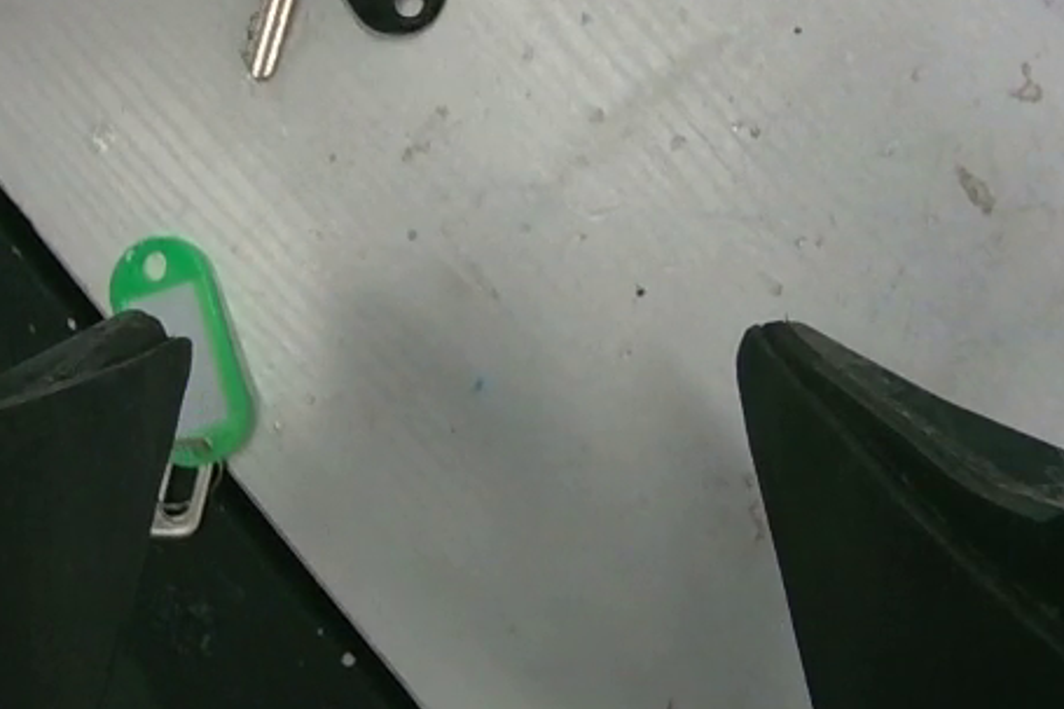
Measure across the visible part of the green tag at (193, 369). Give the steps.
Physical span: about 4.8 cm
Opposite edges: (144, 243), (227, 456)
Span in pixels = sqrt((227 - 144)^2 + (456 - 243)^2) = 229 px
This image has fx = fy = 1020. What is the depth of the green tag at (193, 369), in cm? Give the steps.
Depth = focal length * physical span / span in pixels = 1020 * 4.8 / 229 = 21.4 cm
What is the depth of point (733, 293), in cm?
21.0
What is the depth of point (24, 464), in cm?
9.9
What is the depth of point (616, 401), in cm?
21.0
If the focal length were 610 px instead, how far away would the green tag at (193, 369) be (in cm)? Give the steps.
Depth = focal length * physical span / span in pixels = 610 * 4.8 / 229 = 12.8 cm
